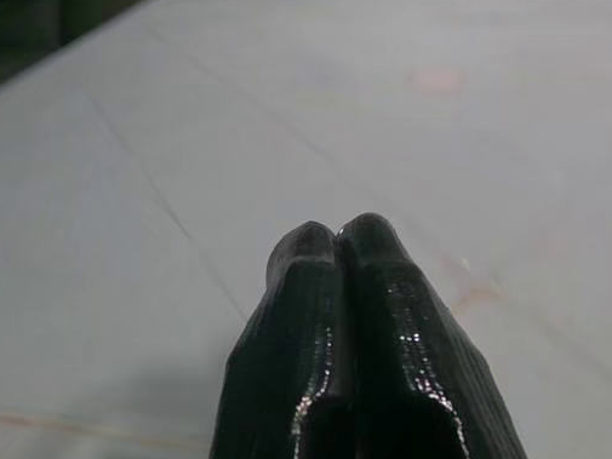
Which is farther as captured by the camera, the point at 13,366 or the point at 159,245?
the point at 159,245

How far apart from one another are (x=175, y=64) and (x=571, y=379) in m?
0.442

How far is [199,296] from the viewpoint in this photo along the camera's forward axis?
0.753ft

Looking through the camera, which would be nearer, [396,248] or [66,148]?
[396,248]

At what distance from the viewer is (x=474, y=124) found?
378 mm

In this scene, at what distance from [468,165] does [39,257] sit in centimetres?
26.3

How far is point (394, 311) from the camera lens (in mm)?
67

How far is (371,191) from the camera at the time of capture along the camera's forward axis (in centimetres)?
30.1

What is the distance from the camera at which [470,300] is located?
0.748 ft

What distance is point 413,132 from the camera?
36.6 centimetres

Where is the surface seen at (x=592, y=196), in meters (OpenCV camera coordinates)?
(0.171, -0.020, 0.299)

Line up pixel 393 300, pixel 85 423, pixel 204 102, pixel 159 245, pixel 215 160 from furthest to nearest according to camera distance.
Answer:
pixel 204 102 → pixel 215 160 → pixel 159 245 → pixel 85 423 → pixel 393 300

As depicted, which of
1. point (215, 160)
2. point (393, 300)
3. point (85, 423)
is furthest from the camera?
point (215, 160)

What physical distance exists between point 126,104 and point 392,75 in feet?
0.791

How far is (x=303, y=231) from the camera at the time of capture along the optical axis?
0.098 meters

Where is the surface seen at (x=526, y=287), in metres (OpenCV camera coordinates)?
(0.103, 0.027, 0.235)

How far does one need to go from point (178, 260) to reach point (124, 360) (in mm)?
62

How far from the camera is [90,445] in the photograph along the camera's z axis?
0.564 feet

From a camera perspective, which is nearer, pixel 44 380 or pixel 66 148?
pixel 44 380

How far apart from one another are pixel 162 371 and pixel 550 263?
19.1 centimetres

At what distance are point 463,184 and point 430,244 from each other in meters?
0.068

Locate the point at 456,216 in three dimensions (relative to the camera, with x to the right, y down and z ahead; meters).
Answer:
(0.085, -0.008, 0.281)

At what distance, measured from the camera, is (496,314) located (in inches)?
8.71
